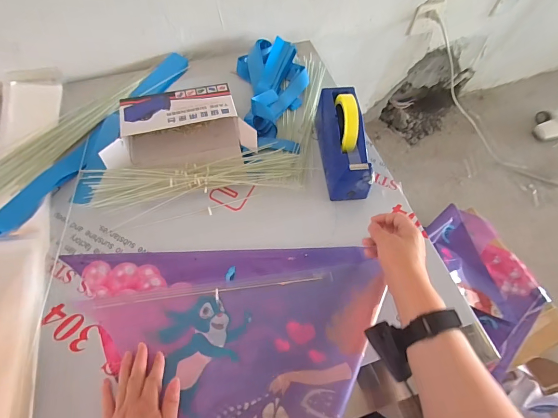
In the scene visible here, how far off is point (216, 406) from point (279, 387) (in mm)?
90

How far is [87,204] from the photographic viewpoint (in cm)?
61.6

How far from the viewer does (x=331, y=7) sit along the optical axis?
33.00 inches

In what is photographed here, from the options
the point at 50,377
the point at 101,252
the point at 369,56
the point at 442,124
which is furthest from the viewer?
the point at 442,124

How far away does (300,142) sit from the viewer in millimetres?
708

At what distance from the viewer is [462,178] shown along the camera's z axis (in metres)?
1.208

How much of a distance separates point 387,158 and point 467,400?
0.982 m

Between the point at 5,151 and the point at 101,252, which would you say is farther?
the point at 5,151

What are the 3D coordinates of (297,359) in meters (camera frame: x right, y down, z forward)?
(0.027, 0.219, 0.506)

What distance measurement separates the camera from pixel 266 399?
484 millimetres

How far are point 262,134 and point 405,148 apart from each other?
76.7 centimetres

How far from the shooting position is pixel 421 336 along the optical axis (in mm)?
400

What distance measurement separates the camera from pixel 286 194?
0.641 meters

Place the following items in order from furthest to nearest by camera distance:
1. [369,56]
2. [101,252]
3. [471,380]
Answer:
[369,56]
[101,252]
[471,380]

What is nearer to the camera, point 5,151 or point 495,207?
point 5,151

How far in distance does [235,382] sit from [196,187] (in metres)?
0.326

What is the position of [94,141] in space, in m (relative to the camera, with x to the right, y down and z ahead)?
(-0.370, -0.136, 0.683)

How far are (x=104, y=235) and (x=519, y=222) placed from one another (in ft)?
4.089

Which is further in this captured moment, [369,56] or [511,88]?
[511,88]

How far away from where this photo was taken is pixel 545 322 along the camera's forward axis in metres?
0.868

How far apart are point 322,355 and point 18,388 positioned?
0.417 metres

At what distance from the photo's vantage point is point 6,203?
23.02 inches

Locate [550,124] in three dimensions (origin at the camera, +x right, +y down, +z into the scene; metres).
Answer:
(0.992, -0.308, 1.270)
